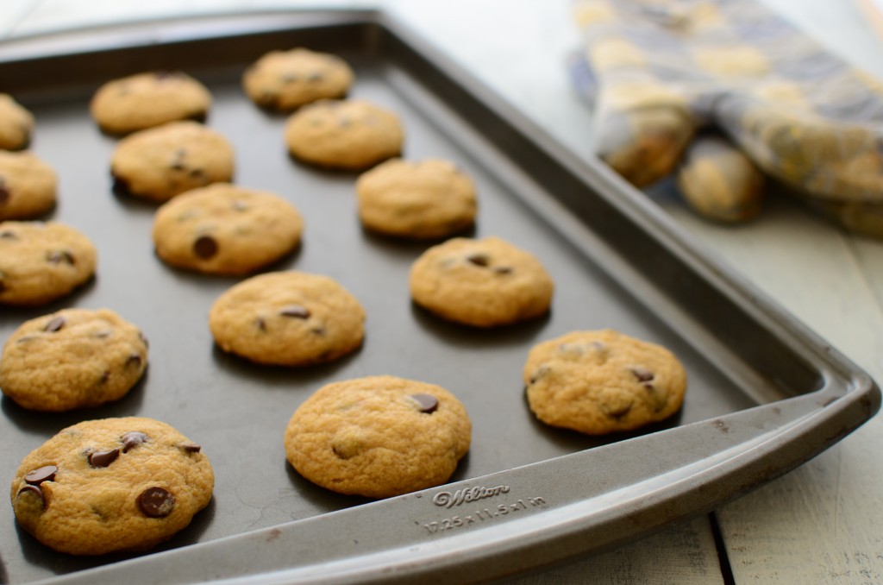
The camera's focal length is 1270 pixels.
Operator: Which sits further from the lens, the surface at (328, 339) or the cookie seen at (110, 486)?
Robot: Of the cookie seen at (110, 486) and the surface at (328, 339), the camera is farther from the surface at (328, 339).
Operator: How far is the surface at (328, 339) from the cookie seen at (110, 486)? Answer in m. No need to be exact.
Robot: Between the surface at (328, 339) and the cookie seen at (110, 486), the distance is 0.10 m.
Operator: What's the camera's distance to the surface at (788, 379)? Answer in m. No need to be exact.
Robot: The distance between the lens and the surface at (788, 379) is 0.41 m.
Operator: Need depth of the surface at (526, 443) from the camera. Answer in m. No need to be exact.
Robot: The estimated depth of the surface at (526, 443) from the camera is 0.40 m.
